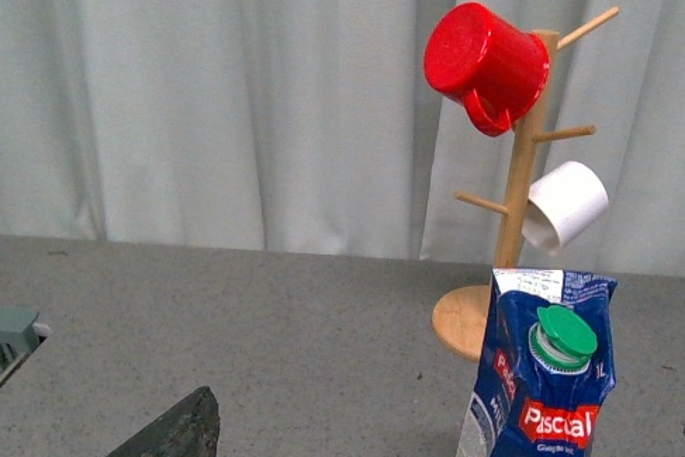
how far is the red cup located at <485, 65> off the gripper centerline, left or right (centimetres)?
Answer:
From here, 5.3 centimetres to the right.
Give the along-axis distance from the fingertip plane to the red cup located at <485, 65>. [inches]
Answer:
Looks like 13.5 inches.
